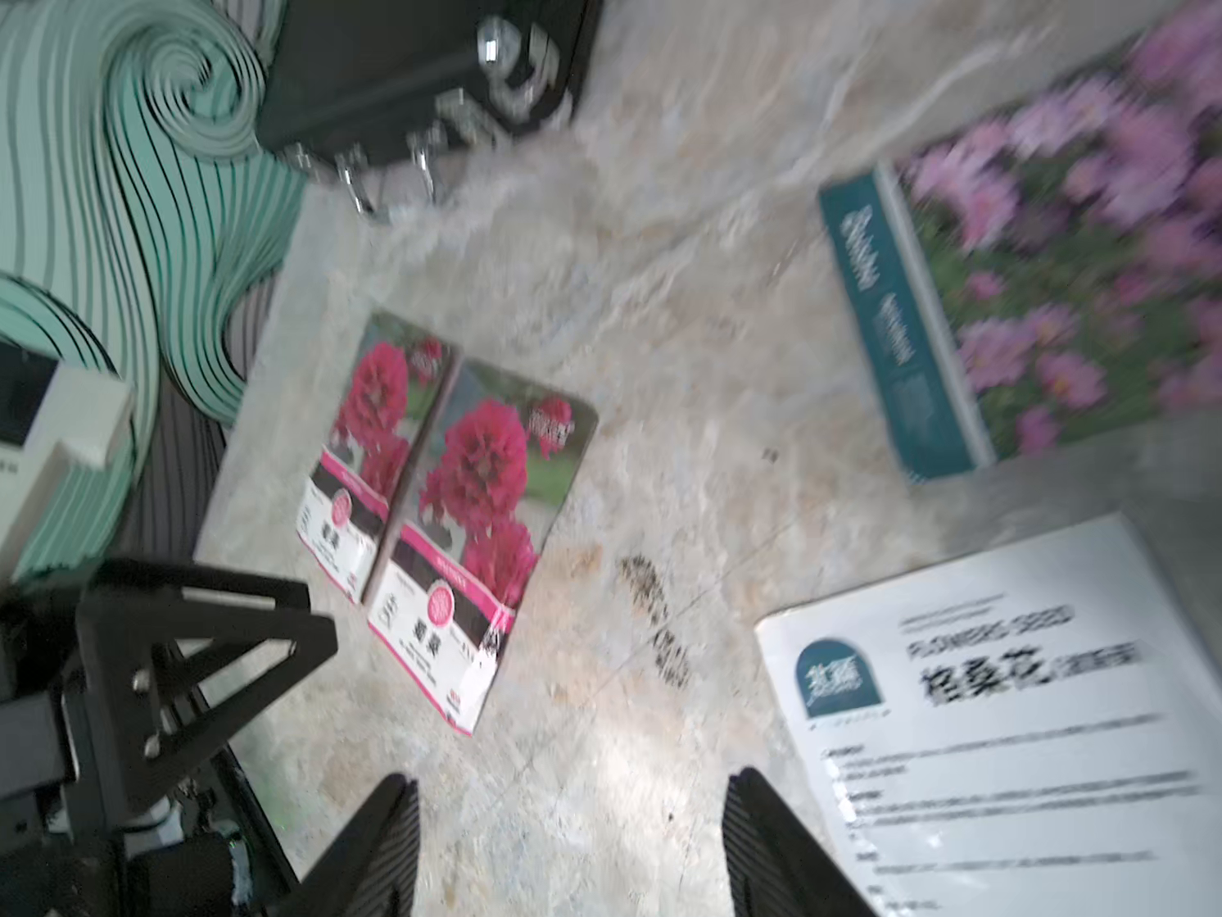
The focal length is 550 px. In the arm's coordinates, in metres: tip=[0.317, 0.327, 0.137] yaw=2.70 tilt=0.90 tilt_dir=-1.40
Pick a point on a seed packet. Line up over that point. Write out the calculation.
Seed packet: at (405, 360)
Where the gripper would land: (777, 710)
Gap right in the picture ≈ -0.219 m
Gap up in the picture ≈ 0.185 m
Picture right, in the arm's axes = (cos(yaw), sin(yaw)) = (cos(2.70), sin(2.70)) = (-0.904, 0.427)
Picture up, in the arm's axes = (-sin(yaw), cos(yaw)) = (-0.427, -0.904)
Move = gap right * picture right + gap up * picture up = -0.219 * (-0.904, 0.427) + 0.185 * (-0.427, -0.904) = (0.119, -0.261) m
New position = tip + move = (0.317, 0.327) + (0.119, -0.261) = (0.436, 0.066) m
Length of the move = sqrt(0.119^2 + (-0.261)^2) = 0.287 m
Lined up already (within 0.02 m)? 0.287 >= 0.02, so no
